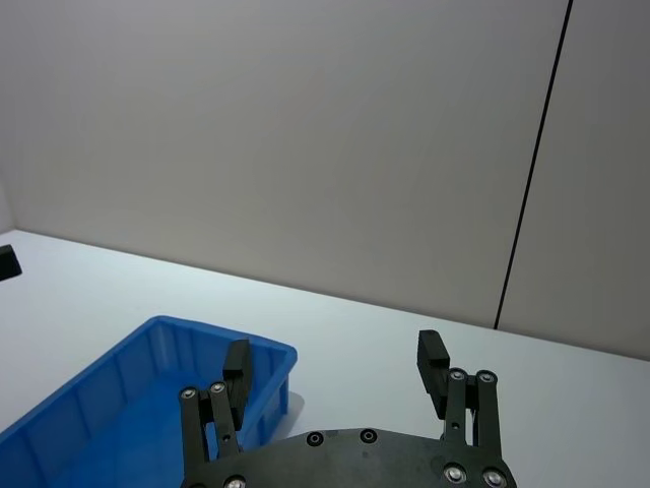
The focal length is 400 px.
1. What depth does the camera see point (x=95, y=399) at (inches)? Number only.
14.8
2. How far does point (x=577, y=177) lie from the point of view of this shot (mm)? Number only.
465
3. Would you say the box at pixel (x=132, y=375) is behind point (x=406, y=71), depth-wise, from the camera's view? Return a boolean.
False
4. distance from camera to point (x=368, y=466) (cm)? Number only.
10.0
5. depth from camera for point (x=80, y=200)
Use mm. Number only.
772
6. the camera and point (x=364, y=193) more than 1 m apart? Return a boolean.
False
